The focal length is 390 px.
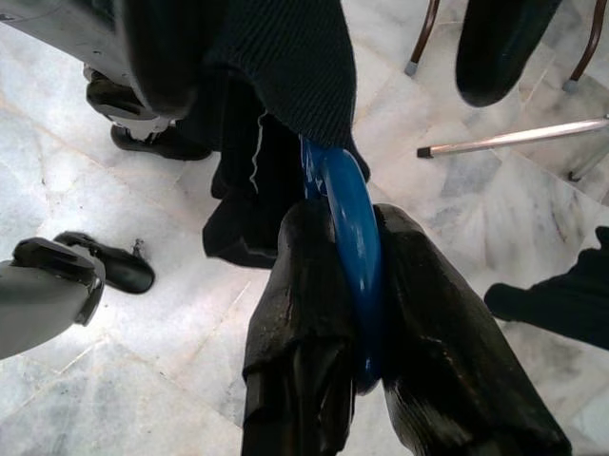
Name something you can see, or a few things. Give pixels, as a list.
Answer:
- blue hanger (351, 238)

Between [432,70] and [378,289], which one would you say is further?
[432,70]

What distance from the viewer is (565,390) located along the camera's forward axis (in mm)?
954

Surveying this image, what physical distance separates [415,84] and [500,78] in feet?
2.917

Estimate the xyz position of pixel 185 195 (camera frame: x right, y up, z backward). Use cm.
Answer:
(-24.2, 5.8, -76.7)

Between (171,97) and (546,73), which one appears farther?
(546,73)

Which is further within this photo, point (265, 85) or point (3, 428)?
point (3, 428)

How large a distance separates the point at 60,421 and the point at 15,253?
1.586 ft

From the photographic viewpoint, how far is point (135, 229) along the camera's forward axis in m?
0.741

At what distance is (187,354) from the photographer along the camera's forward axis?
761 millimetres

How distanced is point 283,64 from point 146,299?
0.753 m

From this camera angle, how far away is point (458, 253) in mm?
909

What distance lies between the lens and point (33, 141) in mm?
711

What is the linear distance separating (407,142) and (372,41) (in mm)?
251

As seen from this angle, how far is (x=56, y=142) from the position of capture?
720 millimetres

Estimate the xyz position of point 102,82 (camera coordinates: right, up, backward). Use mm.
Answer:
(-199, 139, -372)

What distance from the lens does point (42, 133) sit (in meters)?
0.715

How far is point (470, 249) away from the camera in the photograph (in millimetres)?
918
